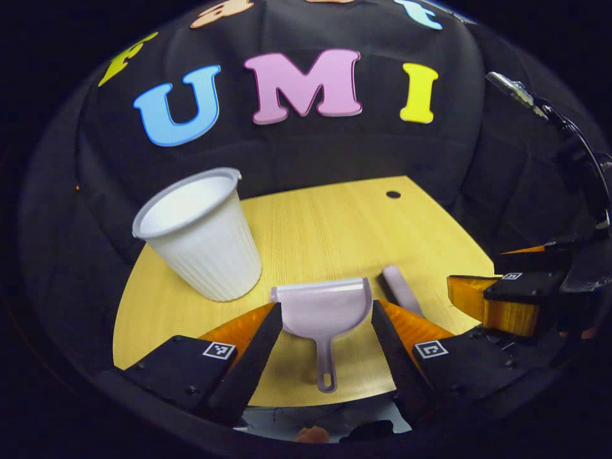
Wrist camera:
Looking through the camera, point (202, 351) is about 6.7 centimetres away.
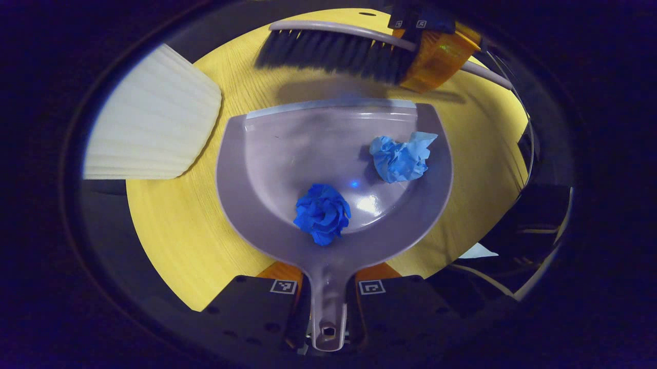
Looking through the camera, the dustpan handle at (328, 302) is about 8.8 centimetres away.
